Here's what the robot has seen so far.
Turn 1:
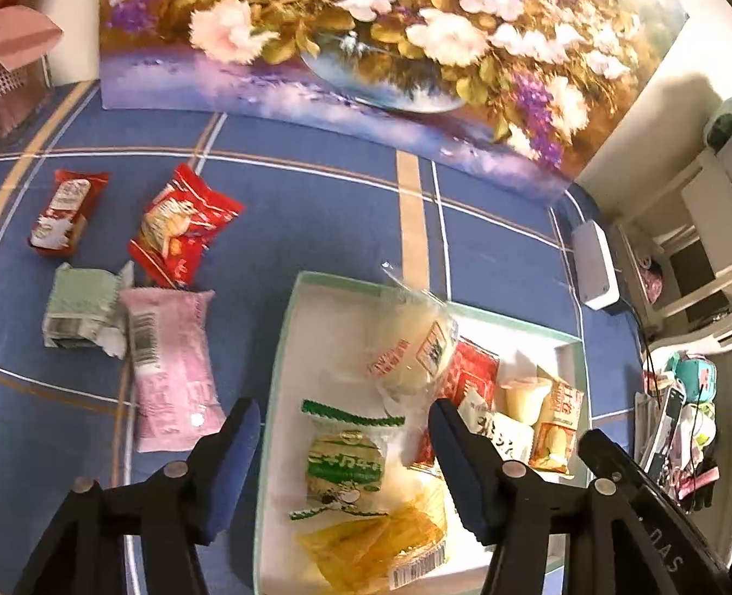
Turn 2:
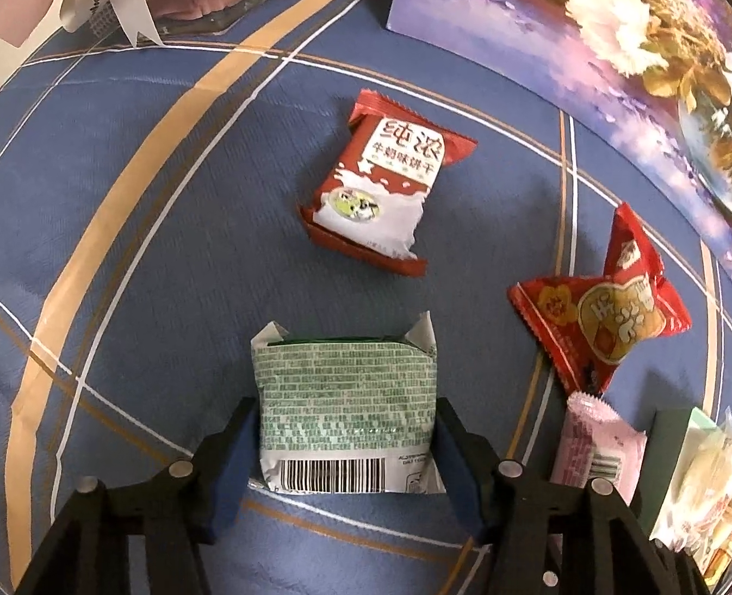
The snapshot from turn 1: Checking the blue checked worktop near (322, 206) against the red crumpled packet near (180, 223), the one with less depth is the red crumpled packet.
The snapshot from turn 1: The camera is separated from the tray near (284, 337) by 0.202 m.
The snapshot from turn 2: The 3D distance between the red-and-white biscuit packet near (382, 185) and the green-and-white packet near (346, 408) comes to 0.082 m.
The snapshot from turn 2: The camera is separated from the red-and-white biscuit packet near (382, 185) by 0.124 m.
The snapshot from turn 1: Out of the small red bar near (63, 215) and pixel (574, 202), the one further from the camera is pixel (574, 202).
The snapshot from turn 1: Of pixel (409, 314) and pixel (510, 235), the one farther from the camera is pixel (510, 235).
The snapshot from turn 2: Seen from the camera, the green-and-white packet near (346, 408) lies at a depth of 0.098 m.
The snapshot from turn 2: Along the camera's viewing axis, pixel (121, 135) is 0.144 m out.
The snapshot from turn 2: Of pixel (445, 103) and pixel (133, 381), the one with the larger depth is pixel (445, 103).
